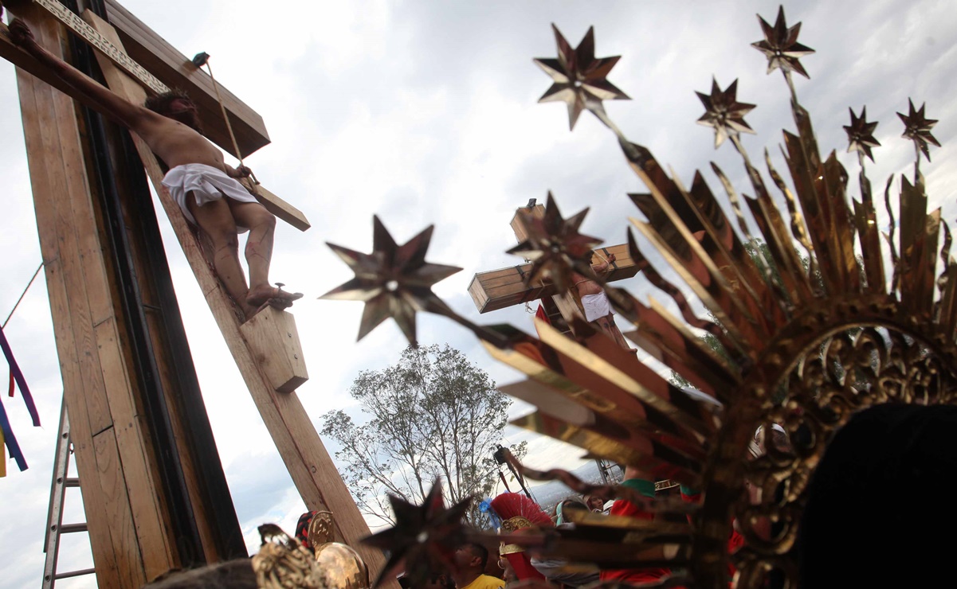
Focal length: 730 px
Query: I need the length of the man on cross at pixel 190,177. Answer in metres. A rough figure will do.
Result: roughly 2.1 m
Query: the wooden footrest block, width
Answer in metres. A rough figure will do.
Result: roughly 0.2 m
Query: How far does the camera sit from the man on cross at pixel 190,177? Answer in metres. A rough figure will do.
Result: roughly 3.8 m
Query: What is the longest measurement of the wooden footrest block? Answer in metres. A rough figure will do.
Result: roughly 0.4 m
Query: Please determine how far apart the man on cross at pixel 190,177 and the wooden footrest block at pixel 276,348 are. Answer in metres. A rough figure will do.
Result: roughly 1.1 m
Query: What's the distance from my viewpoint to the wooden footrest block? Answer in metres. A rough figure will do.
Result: roughly 3.4 m
